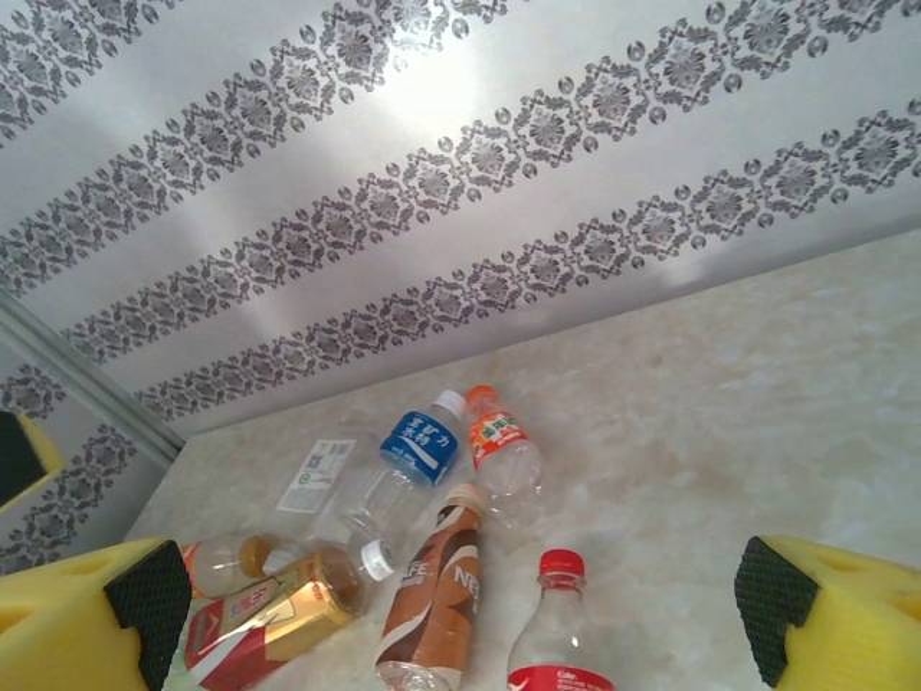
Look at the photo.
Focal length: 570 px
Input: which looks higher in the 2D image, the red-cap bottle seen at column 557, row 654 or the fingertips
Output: The fingertips
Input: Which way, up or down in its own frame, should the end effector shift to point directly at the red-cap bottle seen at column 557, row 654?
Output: Down
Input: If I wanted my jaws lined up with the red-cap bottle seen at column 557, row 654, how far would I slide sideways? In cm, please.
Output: Right 5.4 centimetres
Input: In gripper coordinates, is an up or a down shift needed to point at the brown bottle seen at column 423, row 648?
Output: Down
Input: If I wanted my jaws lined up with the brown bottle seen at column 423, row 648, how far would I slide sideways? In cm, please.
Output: Left 2.3 centimetres
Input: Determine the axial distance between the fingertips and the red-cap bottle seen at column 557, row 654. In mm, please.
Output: 141 millimetres
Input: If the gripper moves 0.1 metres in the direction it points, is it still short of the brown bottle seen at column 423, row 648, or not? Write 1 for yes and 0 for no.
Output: 1
